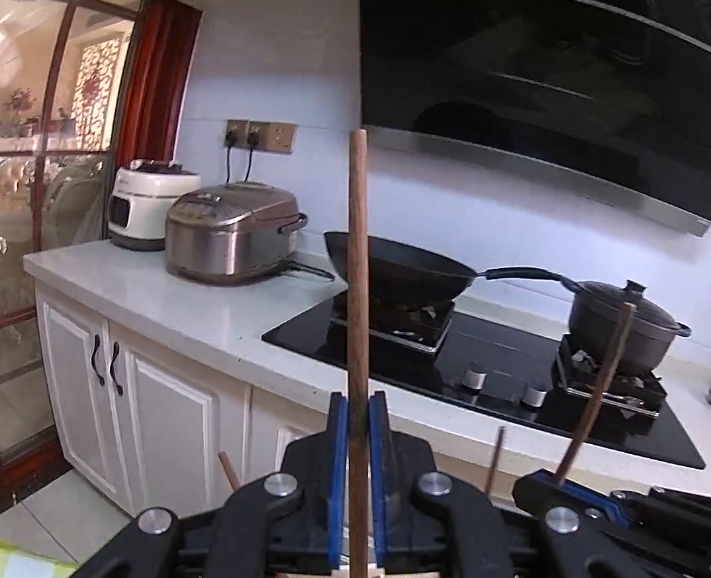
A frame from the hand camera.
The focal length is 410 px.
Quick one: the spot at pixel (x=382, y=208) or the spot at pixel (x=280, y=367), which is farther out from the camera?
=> spot at pixel (x=382, y=208)
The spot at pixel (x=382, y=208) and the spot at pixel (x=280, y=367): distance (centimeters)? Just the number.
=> 62.5
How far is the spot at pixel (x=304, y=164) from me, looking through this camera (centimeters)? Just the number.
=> 113.8
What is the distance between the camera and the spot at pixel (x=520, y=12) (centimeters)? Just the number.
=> 62.2
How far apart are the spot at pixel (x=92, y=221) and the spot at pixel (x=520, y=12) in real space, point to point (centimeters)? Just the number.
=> 140.7
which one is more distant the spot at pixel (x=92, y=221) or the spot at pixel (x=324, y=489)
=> spot at pixel (x=92, y=221)
